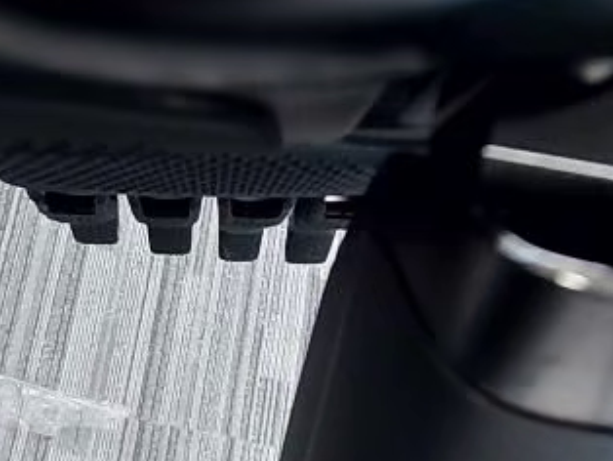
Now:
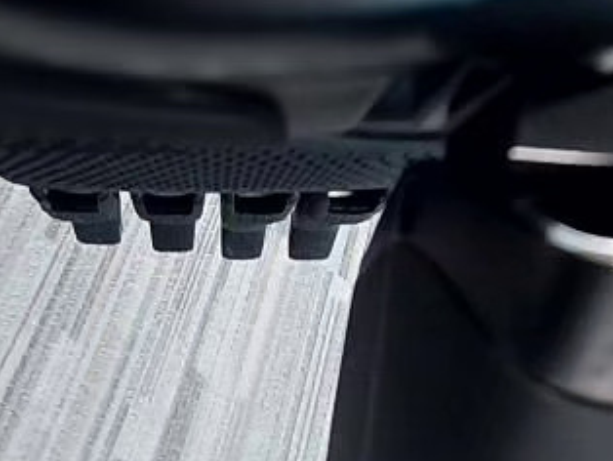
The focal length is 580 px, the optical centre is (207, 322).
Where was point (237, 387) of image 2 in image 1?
hidden
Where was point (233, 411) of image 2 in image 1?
hidden
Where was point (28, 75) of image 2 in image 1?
on the gripper
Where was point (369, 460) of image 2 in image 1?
on the gripper
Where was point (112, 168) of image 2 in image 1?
on the gripper
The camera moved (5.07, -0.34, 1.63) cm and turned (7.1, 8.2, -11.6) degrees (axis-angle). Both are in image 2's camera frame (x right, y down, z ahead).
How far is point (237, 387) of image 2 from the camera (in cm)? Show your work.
In image 1: hidden, so can't triangulate
Estimated depth ≈ 78.5 cm
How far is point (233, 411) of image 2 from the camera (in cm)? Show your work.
In image 1: hidden, so can't triangulate
Estimated depth ≈ 77.3 cm
